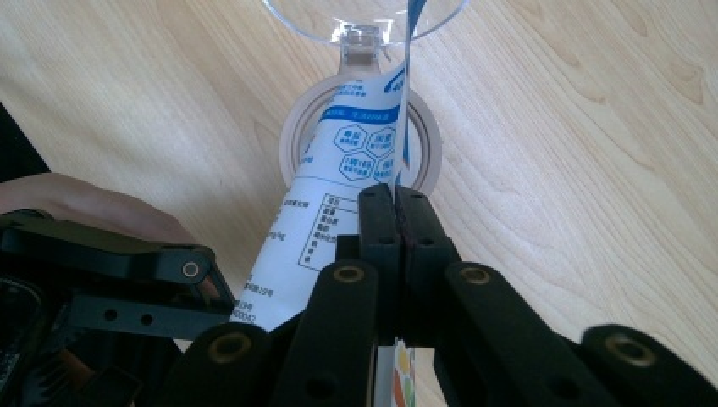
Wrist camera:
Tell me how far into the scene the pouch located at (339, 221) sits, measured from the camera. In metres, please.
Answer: 0.130 metres.
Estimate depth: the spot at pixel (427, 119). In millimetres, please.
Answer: About 179 millimetres from the camera.
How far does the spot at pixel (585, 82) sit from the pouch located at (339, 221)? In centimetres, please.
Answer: Roughly 25.1 centimetres in a straight line.
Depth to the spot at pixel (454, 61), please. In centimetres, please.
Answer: The spot at pixel (454, 61) sits about 27.3 centimetres away.
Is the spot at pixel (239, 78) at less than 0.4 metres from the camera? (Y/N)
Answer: Y
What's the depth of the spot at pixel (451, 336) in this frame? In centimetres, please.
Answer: I'd say 7.1 centimetres.
